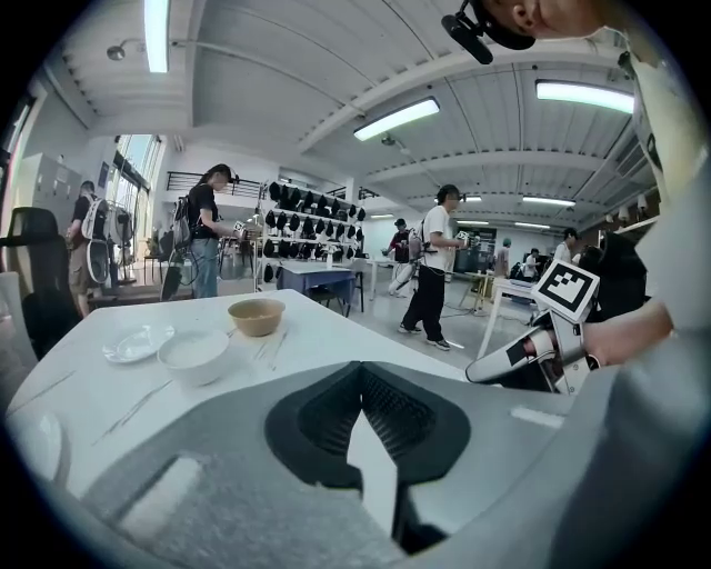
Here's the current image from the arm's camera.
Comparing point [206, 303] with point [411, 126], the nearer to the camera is point [206, 303].
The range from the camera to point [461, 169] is 2.87 meters.
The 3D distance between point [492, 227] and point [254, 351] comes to 6.85 meters.
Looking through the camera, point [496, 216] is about 4.55 meters away.
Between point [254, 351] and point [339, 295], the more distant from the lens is point [339, 295].
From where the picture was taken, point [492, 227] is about 4.75 meters away.
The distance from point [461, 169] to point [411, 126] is 1.68 meters.
